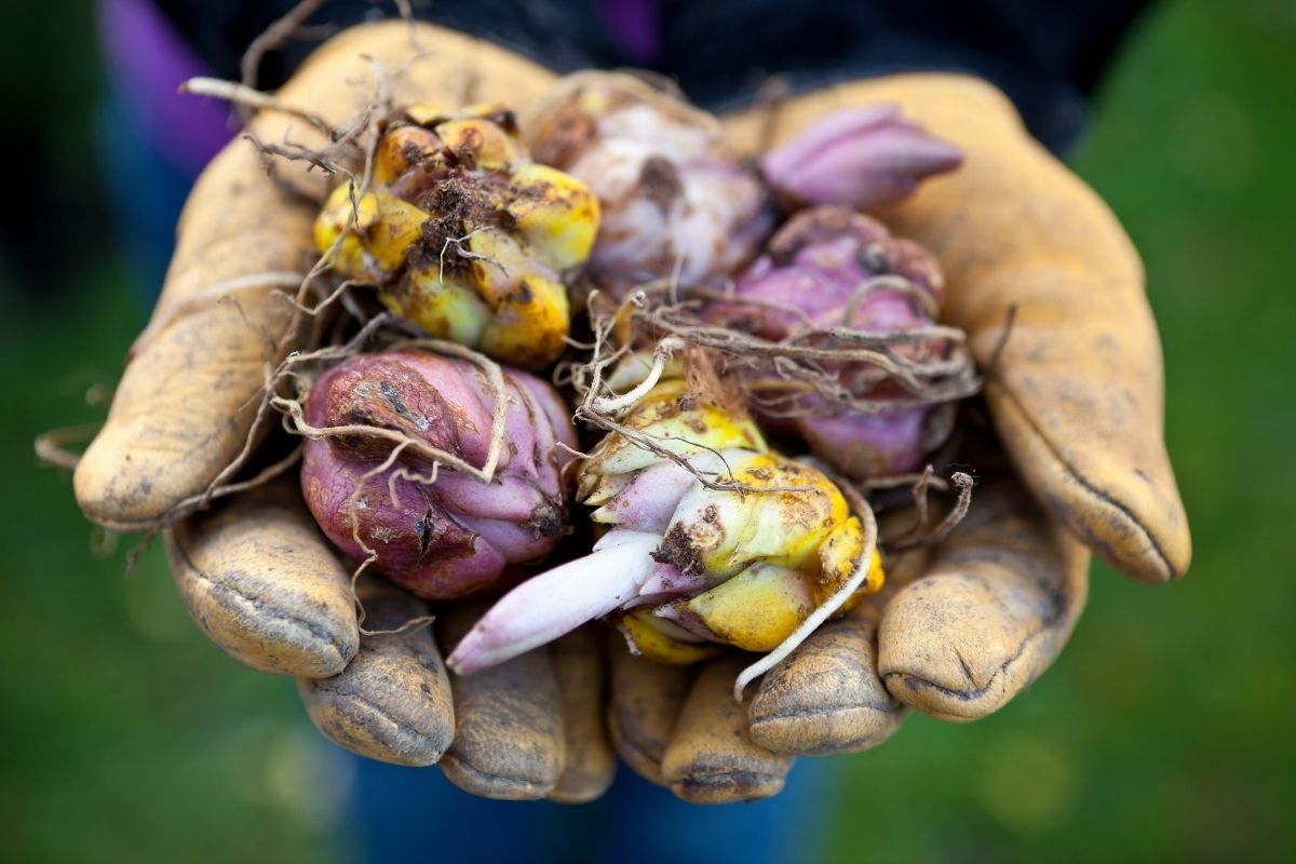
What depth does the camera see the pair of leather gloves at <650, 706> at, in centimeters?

Roughly 38.0 cm.

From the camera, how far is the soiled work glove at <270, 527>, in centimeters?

The camera is 35.5 cm from the soiled work glove at <270, 527>.

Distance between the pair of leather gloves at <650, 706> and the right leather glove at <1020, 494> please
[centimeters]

Roughly 9.3 cm in a straight line.

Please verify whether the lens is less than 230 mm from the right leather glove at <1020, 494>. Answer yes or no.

no

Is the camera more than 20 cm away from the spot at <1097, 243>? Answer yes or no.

yes

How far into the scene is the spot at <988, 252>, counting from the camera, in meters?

About 0.431 m from the camera.

